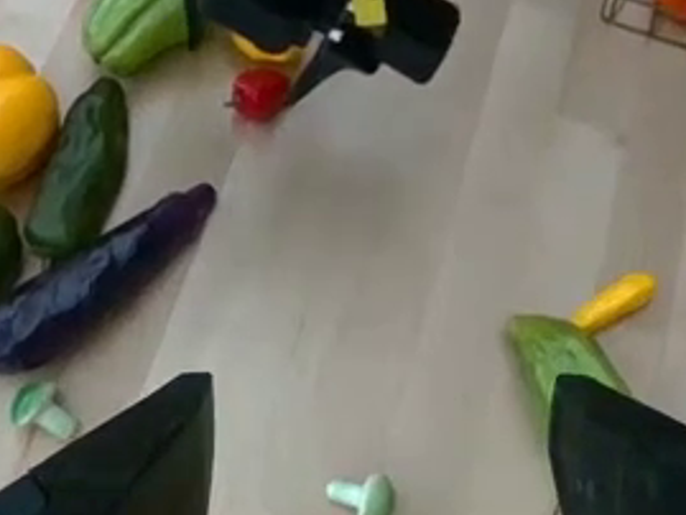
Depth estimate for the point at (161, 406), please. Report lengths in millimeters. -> ~95 mm
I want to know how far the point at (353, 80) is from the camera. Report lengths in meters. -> ~0.552 m
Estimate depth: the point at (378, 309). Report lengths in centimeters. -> ~49.3 cm
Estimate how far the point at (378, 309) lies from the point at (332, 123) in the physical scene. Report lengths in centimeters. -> ~12.9 cm
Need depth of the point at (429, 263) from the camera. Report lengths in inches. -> ~20.0 in
